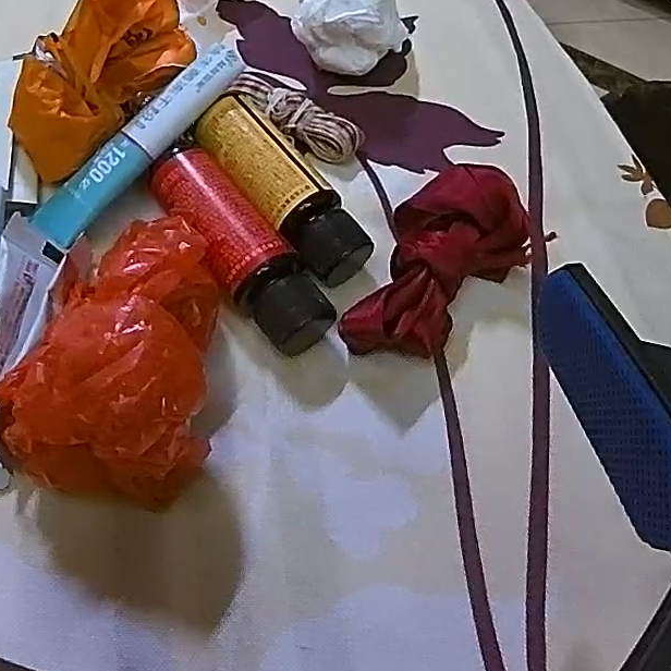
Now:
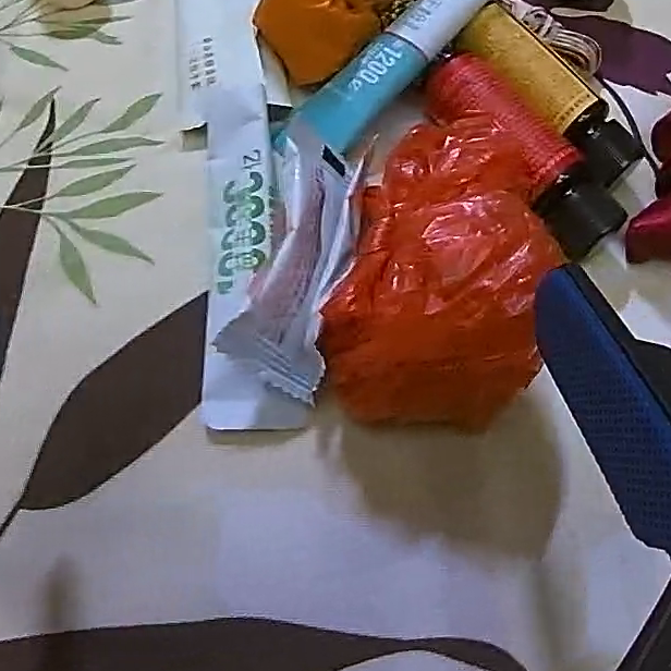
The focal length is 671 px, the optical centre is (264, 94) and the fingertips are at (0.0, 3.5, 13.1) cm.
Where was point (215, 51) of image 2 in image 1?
out of view
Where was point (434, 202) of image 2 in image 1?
[105, 299]
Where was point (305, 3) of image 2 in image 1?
[40, 110]
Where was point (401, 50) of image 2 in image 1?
[126, 150]
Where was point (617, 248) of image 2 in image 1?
[337, 338]
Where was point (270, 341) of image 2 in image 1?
out of view
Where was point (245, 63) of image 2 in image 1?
out of view
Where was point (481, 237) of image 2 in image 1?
[105, 339]
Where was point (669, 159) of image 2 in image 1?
[401, 247]
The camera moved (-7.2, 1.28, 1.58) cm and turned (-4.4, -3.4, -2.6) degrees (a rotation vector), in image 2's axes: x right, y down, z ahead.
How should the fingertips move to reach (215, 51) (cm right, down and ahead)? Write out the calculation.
In image 1: out of view, so can't triangulate
Depth ≈ 21.5 cm
Right of the camera = (x - centre x) · depth / focal length = (215 - 264) · 21.5 / 671 = -1.6 cm
Down from the camera = (y - centre y) · depth / focal length = (51 - 94) · 21.5 / 671 = -1.4 cm
From the fingertips = (right, down, depth) - fingertips = (-1.6, -1.4, 21.5) - (0.0, 3.5, 13.1) = (-1.6, -4.9, 8.4) cm
Between the fingers? no
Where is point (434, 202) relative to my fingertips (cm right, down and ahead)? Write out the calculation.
In image 1: (105, 299)
Lens distortion: large, but it mostly cancels out here
Corrected for the turn = (105, 299) rotated by (4.4, 3.4, 2.6) degrees = (142, 235)
Disparity in x = 142 - 434 = -292 px
Pixels from centre = 142 - 264 = -122 px
Depth = (focal length · move right - pixels from centre · move ahead) / disparity = (671 · (-7.2) - (-122) · 1.58) / (-292) = (-4831.2 - (-192.76)) / (-292) = -4638.44 / (-292) = 15.9 cm
Right of the camera ≈ 4.2 cm
Down from the camera ≈ 2.6 cm
From the fingertips = (right, down, depth) - fingertips = (4.2, 2.6, 15.9) - (0.0, 3.5, 13.1) = (4.2, -0.9, 2.8) cm
Between the fingers? no
